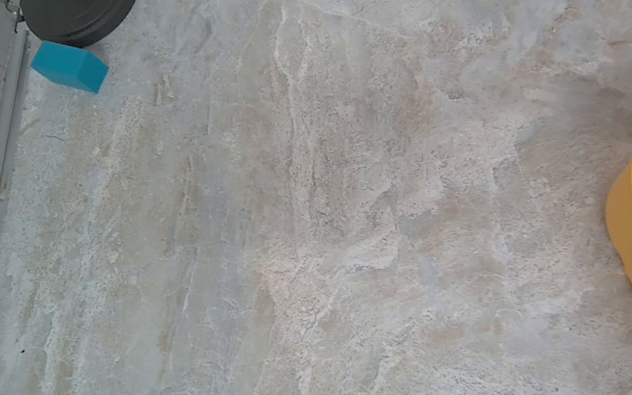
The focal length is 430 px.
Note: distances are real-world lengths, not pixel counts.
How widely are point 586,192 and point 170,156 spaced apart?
0.302 metres

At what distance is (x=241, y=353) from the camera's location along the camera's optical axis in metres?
0.291

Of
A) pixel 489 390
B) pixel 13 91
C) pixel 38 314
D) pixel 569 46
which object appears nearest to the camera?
pixel 489 390

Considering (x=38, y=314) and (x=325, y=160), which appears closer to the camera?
(x=325, y=160)

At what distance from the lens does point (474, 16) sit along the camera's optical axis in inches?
12.36

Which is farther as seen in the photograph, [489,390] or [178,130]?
[178,130]

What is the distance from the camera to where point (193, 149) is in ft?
1.122

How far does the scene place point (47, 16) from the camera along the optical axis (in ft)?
1.307

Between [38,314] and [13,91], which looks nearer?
[38,314]

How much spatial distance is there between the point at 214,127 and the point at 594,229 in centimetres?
27.9

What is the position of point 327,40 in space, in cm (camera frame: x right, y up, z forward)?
(1.1, 11.8, 33.9)

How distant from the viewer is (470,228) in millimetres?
275

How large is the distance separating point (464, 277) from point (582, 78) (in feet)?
0.511

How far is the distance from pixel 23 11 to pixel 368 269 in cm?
38.8

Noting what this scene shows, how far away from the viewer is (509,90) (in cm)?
29.2

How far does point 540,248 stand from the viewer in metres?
0.261

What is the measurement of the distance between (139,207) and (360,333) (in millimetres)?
191

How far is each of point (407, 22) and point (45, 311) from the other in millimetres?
343

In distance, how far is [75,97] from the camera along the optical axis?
1.268 feet

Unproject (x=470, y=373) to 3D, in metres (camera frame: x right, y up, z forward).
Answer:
(0.094, -0.099, 0.253)

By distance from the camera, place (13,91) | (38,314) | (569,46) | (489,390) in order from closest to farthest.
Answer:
(489,390), (569,46), (38,314), (13,91)

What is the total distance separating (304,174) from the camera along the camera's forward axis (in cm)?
31.4

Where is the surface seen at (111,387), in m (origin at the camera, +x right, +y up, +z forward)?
(-0.138, -0.121, 0.307)
